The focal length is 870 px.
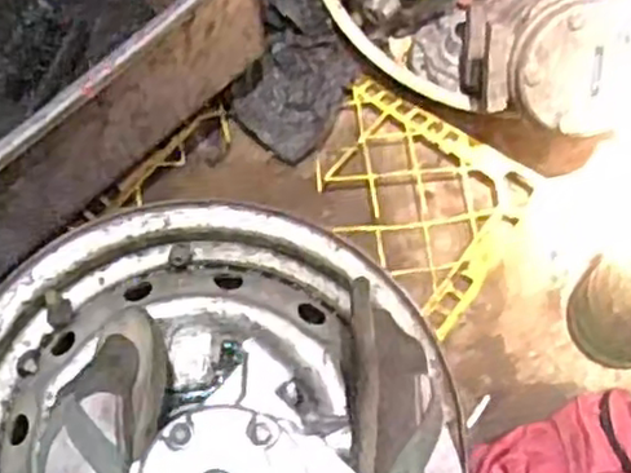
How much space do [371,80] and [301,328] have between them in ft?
1.010

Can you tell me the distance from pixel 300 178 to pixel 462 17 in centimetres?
20.9

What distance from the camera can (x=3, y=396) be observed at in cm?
61.6

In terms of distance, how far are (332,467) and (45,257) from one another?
277mm

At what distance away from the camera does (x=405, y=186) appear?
79.6cm

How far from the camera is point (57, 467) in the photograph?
0.494 metres

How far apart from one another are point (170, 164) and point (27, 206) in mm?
176

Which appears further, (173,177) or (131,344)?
(173,177)

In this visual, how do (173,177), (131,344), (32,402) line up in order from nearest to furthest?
(131,344) < (32,402) < (173,177)

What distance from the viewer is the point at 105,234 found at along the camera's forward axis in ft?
2.074

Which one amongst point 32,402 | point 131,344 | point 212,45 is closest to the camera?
point 131,344

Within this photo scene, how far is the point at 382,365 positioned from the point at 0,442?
285 millimetres

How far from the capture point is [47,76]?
753 millimetres

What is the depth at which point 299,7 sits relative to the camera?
819 millimetres

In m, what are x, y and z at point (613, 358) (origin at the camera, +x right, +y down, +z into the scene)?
(0.241, 0.099, 0.705)

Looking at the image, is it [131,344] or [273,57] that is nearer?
[131,344]

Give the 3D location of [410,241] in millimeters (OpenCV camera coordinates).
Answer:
(85, 5, 785)

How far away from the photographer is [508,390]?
0.755 m

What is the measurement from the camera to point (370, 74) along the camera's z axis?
2.702ft

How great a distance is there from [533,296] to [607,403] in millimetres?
109

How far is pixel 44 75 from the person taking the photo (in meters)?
0.751

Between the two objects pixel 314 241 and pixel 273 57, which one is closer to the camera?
pixel 314 241

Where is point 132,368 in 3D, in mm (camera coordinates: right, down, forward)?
(-111, 80, 519)
